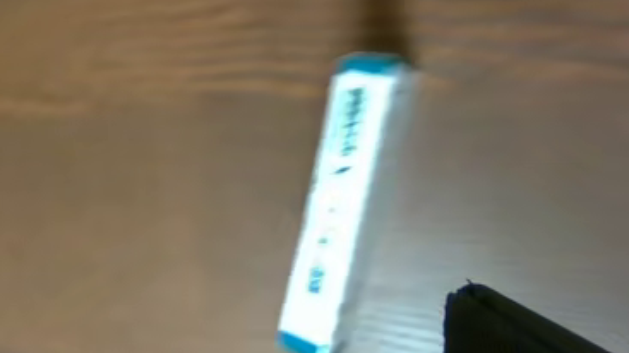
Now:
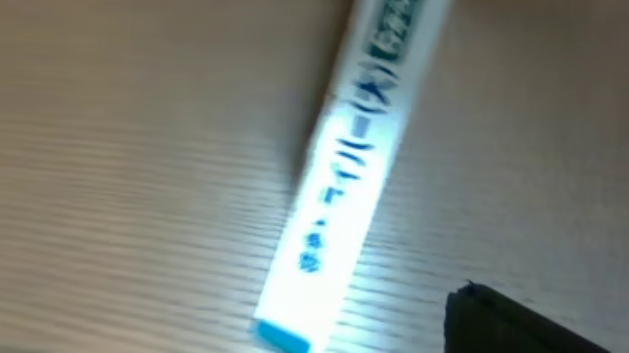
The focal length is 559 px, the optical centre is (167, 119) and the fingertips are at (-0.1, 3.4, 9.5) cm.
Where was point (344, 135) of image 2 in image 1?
[326, 204]
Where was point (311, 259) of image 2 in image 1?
[315, 284]
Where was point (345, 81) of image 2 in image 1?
[321, 170]
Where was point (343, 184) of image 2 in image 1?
[330, 235]
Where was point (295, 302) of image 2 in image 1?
[307, 316]
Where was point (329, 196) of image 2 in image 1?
[322, 242]
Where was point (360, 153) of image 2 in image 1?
[338, 215]
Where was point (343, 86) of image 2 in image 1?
[320, 173]
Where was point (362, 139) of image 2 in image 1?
[338, 206]
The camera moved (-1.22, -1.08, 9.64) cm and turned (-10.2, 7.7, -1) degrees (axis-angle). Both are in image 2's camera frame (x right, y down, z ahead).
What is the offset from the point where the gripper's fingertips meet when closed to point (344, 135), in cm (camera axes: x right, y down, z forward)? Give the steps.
In image 1: (326, 204)
Lens distortion: small
With the camera's turn undone = (326, 204) rotated by (10.2, -7.7, 1) degrees = (245, 105)
Disparity in x = 245 - 344 = -99 px
Pixels from centre = 245 - 167 = 78 px
Depth = (focal length * move right - pixels from centre * move ahead) / disparity = (559 * (-1.22) - 78 * 9.64) / (-99) = (-681.98 - 751.92) / (-99) = -1433.9 / (-99) = 14.5 cm
Right of the camera = (x - centre x) * depth / focal length = (344 - 167) * 14.5 / 559 = 4.6 cm
Down from the camera = (y - centre y) * depth / focal length = (135 - 119) * 14.5 / 559 = 0.4 cm
From the fingertips = (right, down, depth) - fingertips = (4.6, 0.4, 14.5) - (-0.1, 3.4, 9.5) = (4.7, -3.0, 5.0) cm
Between the fingers? no
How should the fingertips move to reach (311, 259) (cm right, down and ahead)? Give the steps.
In image 1: (315, 284)
Lens distortion: small
With the camera's turn undone = (315, 284) rotated by (10.2, -7.7, 1) degrees = (231, 179)
Disparity in x = 231 - 311 = -80 px
Pixels from centre = 231 - 167 = 64 px
Depth = (focal length * move right - pixels from centre * move ahead) / disparity = (559 * (-1.22) - 64 * 9.64) / (-80) = (-681.98 - 616.96) / (-80) = -1298.94 / (-80) = 16.2 cm
Right of the camera = (x - centre x) * depth / focal length = (311 - 167) * 16.2 / 559 = 4.2 cm
Down from the camera = (y - centre y) * depth / focal length = (259 - 119) * 16.2 / 559 = 4.1 cm
From the fingertips = (right, down, depth) - fingertips = (4.2, 4.1, 16.2) - (-0.1, 3.4, 9.5) = (4.3, 0.7, 6.7) cm
Between the fingers? no
